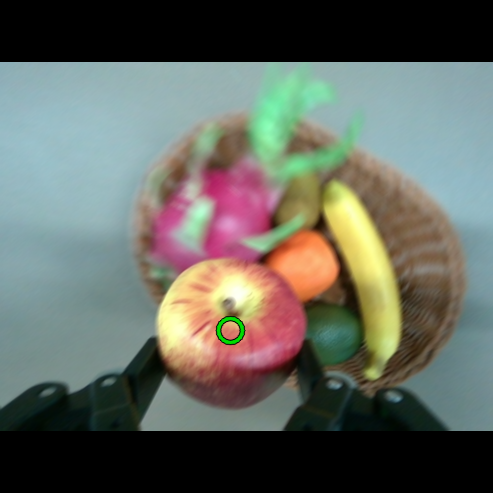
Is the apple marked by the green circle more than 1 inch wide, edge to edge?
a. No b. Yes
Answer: b
